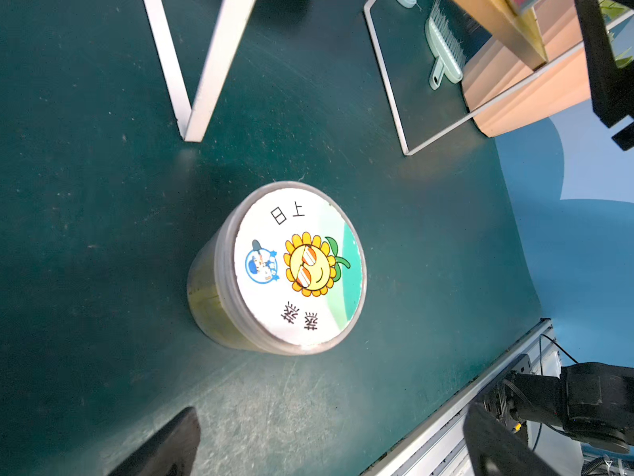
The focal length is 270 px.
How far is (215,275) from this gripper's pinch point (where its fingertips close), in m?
0.07

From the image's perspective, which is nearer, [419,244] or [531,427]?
[419,244]

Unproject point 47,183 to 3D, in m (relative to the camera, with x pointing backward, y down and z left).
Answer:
(-0.149, -0.026, 0.140)

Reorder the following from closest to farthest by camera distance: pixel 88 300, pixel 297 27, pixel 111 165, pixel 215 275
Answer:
pixel 215 275 < pixel 88 300 < pixel 111 165 < pixel 297 27

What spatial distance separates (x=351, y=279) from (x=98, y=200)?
148 mm

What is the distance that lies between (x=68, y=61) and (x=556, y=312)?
815 mm

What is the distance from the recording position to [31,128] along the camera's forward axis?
5.97 inches

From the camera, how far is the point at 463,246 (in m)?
0.40

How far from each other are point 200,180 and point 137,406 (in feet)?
0.44

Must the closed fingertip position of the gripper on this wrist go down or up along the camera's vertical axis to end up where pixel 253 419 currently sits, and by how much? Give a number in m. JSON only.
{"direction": "down", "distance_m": 0.059}

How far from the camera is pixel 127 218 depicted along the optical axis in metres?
0.17

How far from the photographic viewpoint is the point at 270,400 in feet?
0.61

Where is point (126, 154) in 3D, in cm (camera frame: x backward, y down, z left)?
(-17.3, -4.7, 11.5)

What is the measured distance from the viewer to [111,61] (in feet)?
0.59

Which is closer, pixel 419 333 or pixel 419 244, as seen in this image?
pixel 419 333

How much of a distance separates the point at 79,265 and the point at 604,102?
0.31m

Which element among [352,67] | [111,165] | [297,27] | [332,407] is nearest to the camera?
[111,165]

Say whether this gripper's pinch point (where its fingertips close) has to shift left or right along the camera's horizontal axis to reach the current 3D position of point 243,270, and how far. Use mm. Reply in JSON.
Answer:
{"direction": "left", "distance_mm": 36}

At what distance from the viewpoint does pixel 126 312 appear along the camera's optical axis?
15.4cm

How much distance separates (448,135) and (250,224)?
442mm

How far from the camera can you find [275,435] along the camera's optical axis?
18.2cm

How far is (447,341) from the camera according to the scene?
32.3 centimetres

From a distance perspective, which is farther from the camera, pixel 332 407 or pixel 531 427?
pixel 531 427

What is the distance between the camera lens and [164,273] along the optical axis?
16.9 cm

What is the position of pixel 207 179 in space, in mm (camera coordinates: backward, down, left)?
(-198, -38, 77)

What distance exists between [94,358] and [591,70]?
318 mm

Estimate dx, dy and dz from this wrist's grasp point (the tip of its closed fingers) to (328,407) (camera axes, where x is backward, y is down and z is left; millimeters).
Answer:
(-118, 74, -4)
